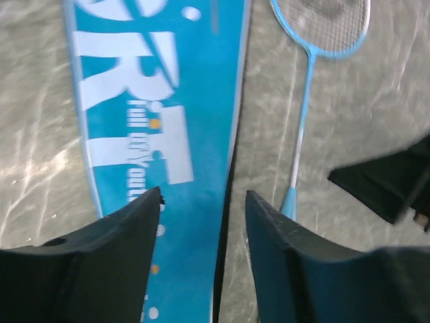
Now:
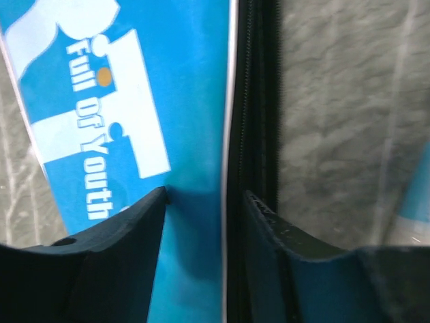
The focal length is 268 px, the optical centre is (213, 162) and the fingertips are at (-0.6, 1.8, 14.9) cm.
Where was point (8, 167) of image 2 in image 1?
[28, 166]
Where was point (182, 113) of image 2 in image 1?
[203, 155]
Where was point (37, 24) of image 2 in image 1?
[108, 81]
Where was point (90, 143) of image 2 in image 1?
[135, 159]
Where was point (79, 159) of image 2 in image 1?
[124, 168]
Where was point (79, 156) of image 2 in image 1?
[125, 166]
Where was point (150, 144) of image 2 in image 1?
[182, 167]
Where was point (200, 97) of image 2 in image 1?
[218, 148]
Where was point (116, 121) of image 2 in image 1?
[158, 150]
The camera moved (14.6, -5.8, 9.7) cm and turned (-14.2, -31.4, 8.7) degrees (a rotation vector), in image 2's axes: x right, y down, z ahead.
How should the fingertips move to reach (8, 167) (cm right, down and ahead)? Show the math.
In image 1: (28, 166)
Lens distortion: small
Corrected for the turn = (28, 166) rotated by (14.2, 31.4, -8.7) degrees = (194, 116)
Parallax in x = 194 - 8 = 186 px
Pixels from centre = 194 - 213 = -19 px
Depth = (focal length · move right - pixels from centre · move ahead) / parallax = (268 · 14.6 - (-19) · 9.7) / 186 = (3912.8 - (-184.3)) / 186 = 4097.1 / 186 = 22.0 cm
Right of the camera ≈ -17.1 cm
Down from the camera ≈ 0.4 cm
From the fingertips = (right, down, depth) - fingertips = (-17.1, 0.4, 22.0) - (-0.6, 1.8, 14.9) = (-16.5, -1.4, 7.1) cm
Between the fingers? no
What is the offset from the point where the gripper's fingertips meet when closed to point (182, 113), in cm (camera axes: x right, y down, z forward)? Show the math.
In image 1: (203, 155)
Lens distortion: small
Corrected for the turn = (203, 155) rotated by (14.2, 31.4, -8.7) degrees = (359, 68)
Parallax in x = 359 - 182 = 177 px
Pixels from centre = 359 - 213 = 146 px
Depth = (focal length · move right - pixels from centre · move ahead) / parallax = (268 · 14.6 - 146 · 9.7) / 177 = (3912.8 - 1416.2) / 177 = 2496.6 / 177 = 14.1 cm
Right of the camera = (x - centre x) · depth / focal length = (182 - 213) · 14.1 / 268 = -1.6 cm
Down from the camera = (y - centre y) · depth / focal length = (113 - 162) · 14.1 / 268 = -2.6 cm
From the fingertips = (right, down, depth) - fingertips = (-1.6, -2.6, 14.1) - (-0.6, 1.8, 14.9) = (-1.0, -4.4, -0.8) cm
Between the fingers? no
